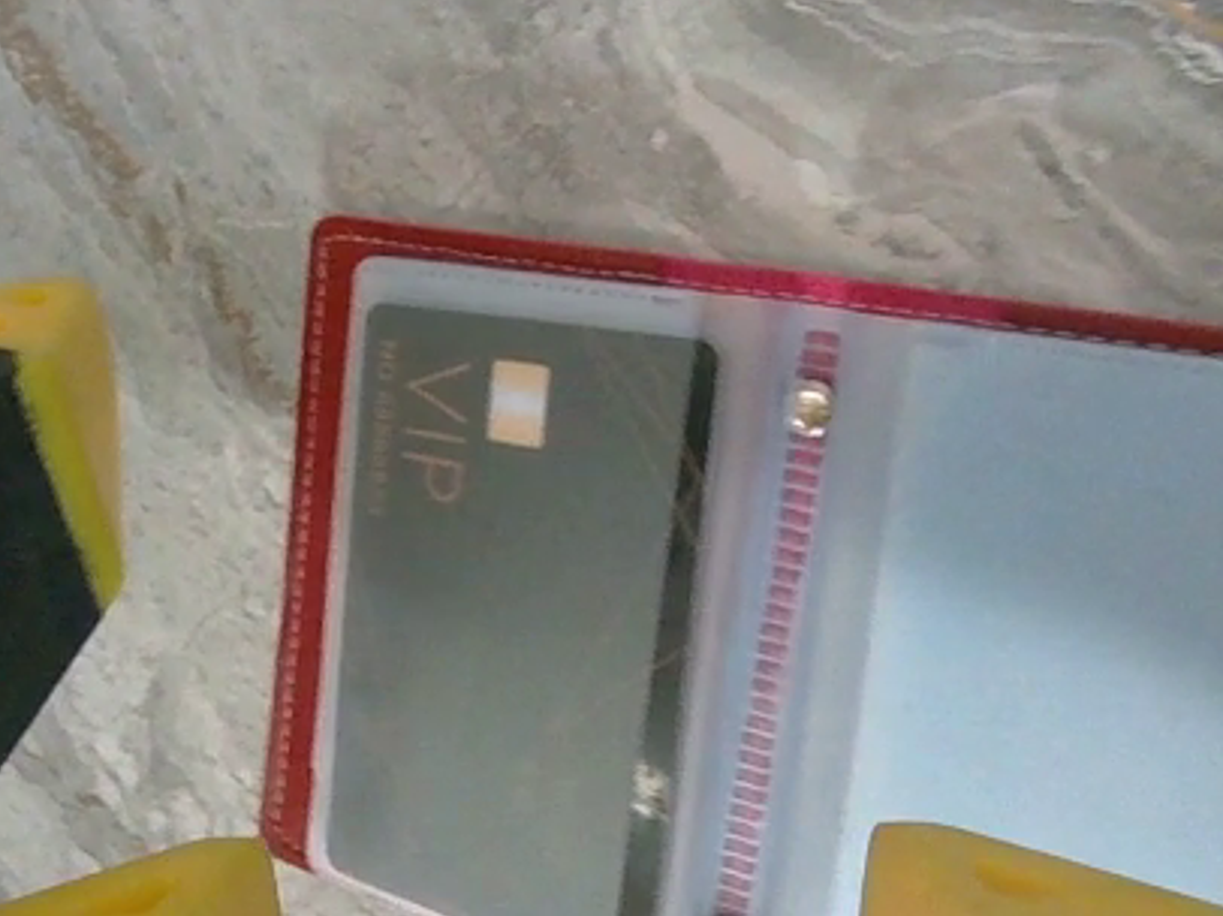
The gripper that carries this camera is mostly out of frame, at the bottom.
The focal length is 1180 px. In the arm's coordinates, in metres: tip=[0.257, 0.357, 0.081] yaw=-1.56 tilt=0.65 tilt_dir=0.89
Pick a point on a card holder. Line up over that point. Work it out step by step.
Card holder: pixel (697, 574)
Going straight down, the gripper lands at: (827, 696)
Error right in the picture ≈ -0.014 m
Error up in the picture ≈ 0.015 m
Picture right, in the arm's axes = (cos(yaw), sin(yaw)) = (cos(-1.56), sin(-1.56)) = (0.011, -1.000)
Picture up, in the arm's axes = (-sin(yaw), cos(yaw)) = (1.000, 0.011)
Move = error right · picture right + error up · picture up = -0.014 · (0.011, -1.000) + 0.015 · (1.000, 0.011) = (0.015, 0.014) m
New position = tip + move = (0.257, 0.357) + (0.015, 0.014) = (0.272, 0.371) m
Length of the move = √(0.015² + 0.014²) = 0.021 m
Lined up before the move (within 0.02 m)? 0.021 ≥ 0.02, so no
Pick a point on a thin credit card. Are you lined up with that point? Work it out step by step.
Thin credit card: pixel (531, 453)
Going straight down, the gripper lands at: (827, 696)
Error right in the picture ≈ -0.036 m
Error up in the picture ≈ 0.030 m
Picture right, in the arm's axes = (cos(yaw), sin(yaw)) = (cos(-1.56), sin(-1.56)) = (0.011, -1.000)
Picture up, in the arm's axes = (-sin(yaw), cos(yaw)) = (1.000, 0.011)
Move = error right · picture right + error up · picture up = -0.036 · (0.011, -1.000) + 0.030 · (1.000, 0.011) = (0.030, 0.036) m
New position = tip + move = (0.257, 0.357) + (0.030, 0.036) = (0.287, 0.393) m
Length of the move = √(0.030² + 0.036²) = 0.047 m
Lined up (within 0.02 m)? 0.047 ≥ 0.02, so no
